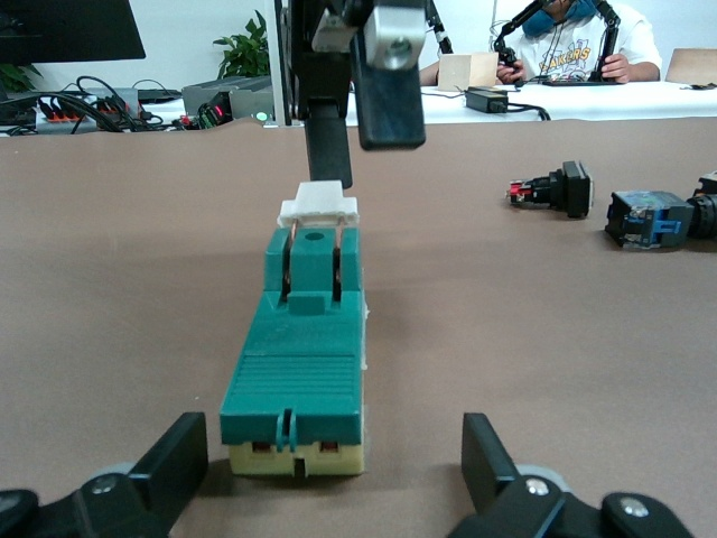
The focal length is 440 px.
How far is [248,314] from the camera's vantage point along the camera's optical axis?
230 mm

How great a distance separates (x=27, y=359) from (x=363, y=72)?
0.198m

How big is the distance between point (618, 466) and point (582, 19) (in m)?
2.051

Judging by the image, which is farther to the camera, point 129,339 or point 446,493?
point 129,339

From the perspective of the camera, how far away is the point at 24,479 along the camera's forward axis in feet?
0.476

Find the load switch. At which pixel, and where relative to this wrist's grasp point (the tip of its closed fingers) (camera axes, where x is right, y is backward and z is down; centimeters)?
(300, 371), offset (-1.0, 2.1, -3.0)

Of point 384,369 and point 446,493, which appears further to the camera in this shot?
point 384,369

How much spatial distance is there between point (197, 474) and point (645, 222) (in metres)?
0.298

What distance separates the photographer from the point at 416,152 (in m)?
0.534

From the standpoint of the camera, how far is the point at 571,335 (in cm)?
21.0

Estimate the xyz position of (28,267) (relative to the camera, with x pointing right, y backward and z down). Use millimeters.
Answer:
(-220, -284, -4)

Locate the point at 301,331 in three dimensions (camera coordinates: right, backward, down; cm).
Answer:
(-2.3, -16.3, 2.2)

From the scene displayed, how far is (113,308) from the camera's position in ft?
0.777

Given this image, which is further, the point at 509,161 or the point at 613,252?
the point at 509,161

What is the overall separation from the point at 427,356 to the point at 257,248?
0.157 meters

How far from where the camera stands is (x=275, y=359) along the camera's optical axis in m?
0.150

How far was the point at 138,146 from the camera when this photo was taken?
59.3 cm

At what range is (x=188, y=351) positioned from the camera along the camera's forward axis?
0.204m

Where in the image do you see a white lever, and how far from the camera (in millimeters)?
[319, 204], 217 millimeters
